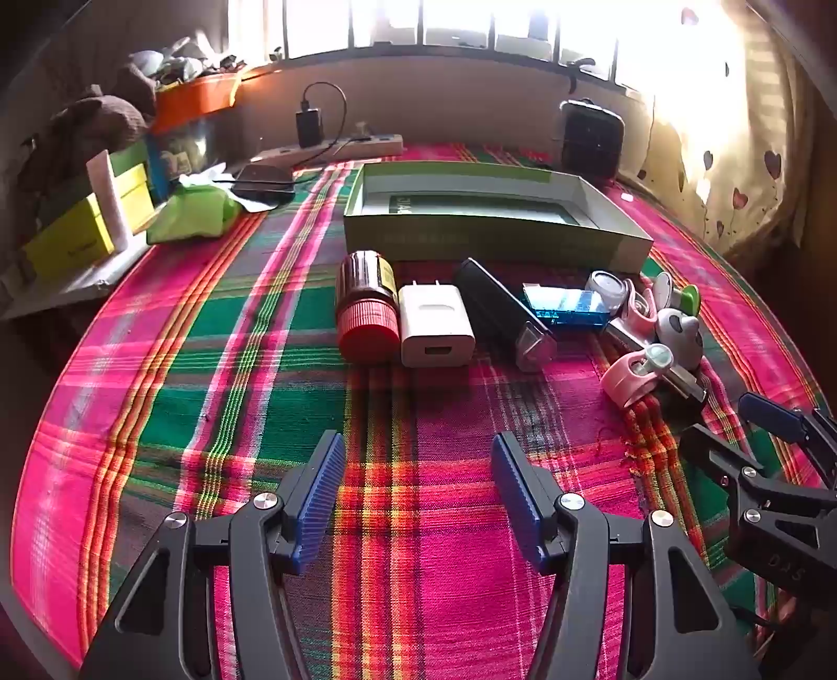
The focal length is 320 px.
[request] Considering the location of the white plastic charger block at (436, 325), what displacement along the camera's left/right, up/down and forward/back would the pink-and-green plaid cloth at (157, 340) need to reach it? Measure in centimeters. Use signs: + is left and up and forward. Format: JSON
[reply] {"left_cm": -18.1, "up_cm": 0.4, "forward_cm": -2.1}
[request] Does the width of the white plastic charger block at (436, 325) fall short of 5 centimetres? Format: JSON
[reply] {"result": true}
[request] Which direction, right or left, gets the red-capped brown bottle over to the open green cardboard box at (497, 236)? Format: JSON
[reply] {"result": "right"}
[request] which way does the pink-and-green plaid cloth at (157, 340) move in the image to get to the open green cardboard box at (497, 236), up or down? Format: JSON
[reply] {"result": "up"}
